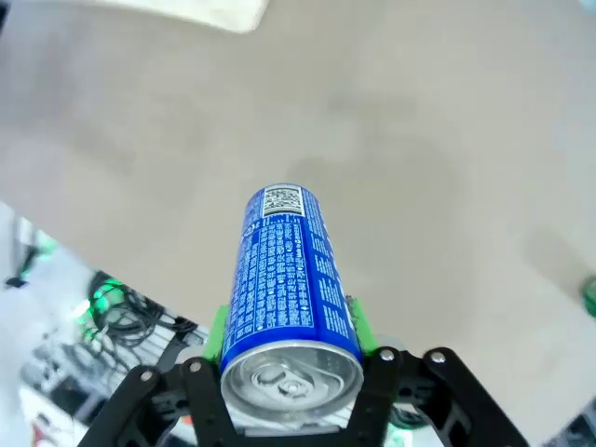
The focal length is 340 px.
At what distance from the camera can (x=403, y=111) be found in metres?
0.300

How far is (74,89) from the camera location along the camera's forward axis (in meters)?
0.321

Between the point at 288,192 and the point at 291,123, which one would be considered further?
the point at 291,123

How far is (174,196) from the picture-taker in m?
0.350

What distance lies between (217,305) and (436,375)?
330 millimetres

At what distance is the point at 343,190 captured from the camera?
330mm

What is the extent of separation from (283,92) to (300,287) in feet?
0.810

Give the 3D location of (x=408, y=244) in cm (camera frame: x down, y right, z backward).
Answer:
(1.4, 11.7, -34.0)

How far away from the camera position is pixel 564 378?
37.9 cm

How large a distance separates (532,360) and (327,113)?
43.8 cm

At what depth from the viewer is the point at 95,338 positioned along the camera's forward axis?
1.650 ft

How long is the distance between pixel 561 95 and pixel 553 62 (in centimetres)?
3.8

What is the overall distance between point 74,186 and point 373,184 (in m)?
0.365

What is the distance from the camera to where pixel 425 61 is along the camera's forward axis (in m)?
0.282

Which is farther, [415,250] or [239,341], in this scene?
[415,250]

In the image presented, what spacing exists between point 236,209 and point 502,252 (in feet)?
0.994

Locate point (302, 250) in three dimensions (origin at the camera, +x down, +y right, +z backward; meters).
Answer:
(0.008, 0.002, -0.134)

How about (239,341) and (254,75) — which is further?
(254,75)

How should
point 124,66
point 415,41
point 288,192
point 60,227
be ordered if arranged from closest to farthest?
1. point 288,192
2. point 415,41
3. point 124,66
4. point 60,227

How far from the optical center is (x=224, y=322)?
0.120 metres

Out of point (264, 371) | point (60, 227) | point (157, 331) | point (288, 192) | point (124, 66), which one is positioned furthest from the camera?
point (157, 331)

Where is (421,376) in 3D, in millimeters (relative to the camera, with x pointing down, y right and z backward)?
(47, 40, -96)

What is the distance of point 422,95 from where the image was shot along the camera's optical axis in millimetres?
293
